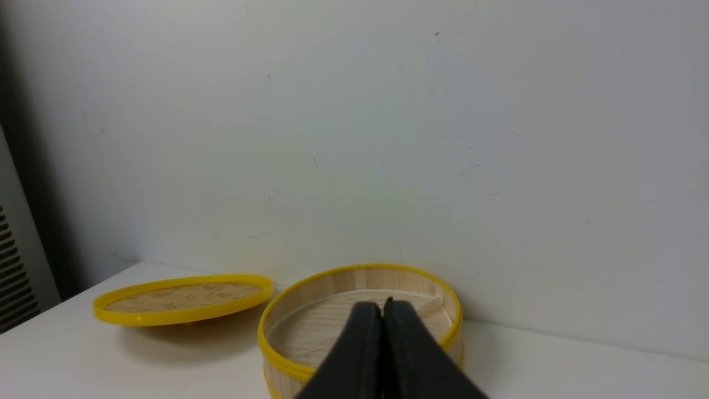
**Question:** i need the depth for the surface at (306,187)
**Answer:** Approximately 31.2 in

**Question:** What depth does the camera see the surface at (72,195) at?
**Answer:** Approximately 42.3 in

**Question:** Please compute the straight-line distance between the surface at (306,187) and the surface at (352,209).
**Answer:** Approximately 3.4 in

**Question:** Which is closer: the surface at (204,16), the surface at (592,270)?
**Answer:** The surface at (592,270)

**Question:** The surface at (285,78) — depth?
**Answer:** Approximately 29.0 in

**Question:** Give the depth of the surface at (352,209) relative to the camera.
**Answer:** Approximately 30.2 in

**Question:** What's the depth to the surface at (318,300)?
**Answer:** Approximately 30.2 in

